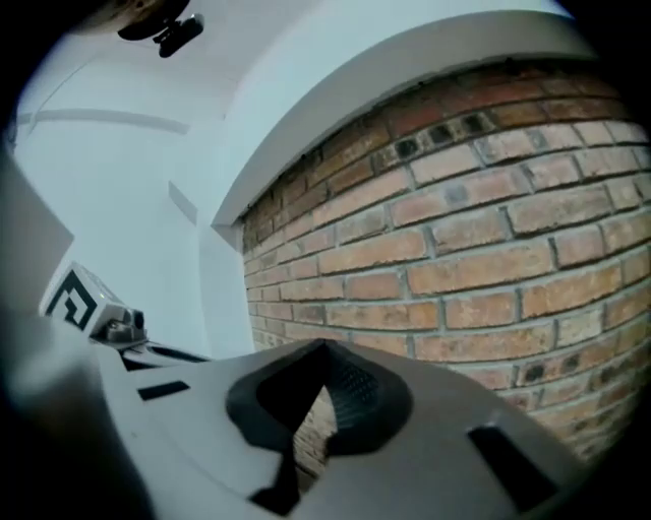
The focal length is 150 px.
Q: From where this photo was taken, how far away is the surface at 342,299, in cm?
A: roughly 31.7 centimeters
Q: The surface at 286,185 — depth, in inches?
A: roughly 18.0 inches
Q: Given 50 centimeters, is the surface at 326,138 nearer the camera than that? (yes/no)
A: yes
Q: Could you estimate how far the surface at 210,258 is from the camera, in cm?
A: roughly 57.3 centimeters
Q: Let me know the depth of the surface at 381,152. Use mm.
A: roughly 259 millimeters
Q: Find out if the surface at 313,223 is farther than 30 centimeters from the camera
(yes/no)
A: yes
